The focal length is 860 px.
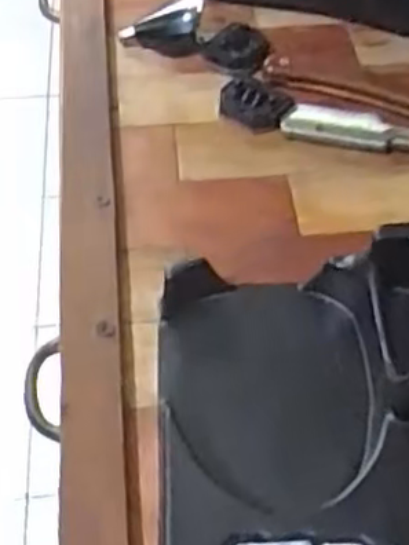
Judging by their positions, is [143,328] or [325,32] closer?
[143,328]

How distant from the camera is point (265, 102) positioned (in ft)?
1.382

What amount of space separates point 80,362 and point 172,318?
0.043 meters

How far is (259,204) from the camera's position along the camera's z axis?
1.289 ft

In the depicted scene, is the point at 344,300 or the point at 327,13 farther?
the point at 327,13

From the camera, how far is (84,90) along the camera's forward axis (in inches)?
16.55

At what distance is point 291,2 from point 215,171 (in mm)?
137

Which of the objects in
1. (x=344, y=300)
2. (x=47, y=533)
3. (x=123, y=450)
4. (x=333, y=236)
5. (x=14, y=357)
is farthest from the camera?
(x=14, y=357)

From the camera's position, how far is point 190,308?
0.353 metres

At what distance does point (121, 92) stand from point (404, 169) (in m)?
0.147

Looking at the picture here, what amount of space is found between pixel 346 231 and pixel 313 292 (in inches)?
1.64

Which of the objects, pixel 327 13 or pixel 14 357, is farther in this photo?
pixel 14 357

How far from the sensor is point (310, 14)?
1.564 feet

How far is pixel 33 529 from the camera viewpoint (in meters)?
1.291

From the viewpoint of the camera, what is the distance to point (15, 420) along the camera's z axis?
1369 mm

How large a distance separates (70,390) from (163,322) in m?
0.050

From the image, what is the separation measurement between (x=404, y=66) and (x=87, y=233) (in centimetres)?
20.3

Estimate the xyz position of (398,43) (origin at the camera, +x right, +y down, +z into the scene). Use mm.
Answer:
(108, -128, 465)

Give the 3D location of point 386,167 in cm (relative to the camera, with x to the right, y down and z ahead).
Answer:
(8.7, -5.0, 40.4)

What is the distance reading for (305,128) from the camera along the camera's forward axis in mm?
415

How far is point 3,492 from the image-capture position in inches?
51.64

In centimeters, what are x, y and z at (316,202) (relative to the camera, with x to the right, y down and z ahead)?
(5.2, -3.2, 39.4)

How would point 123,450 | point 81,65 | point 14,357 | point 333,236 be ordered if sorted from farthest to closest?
1. point 14,357
2. point 81,65
3. point 333,236
4. point 123,450
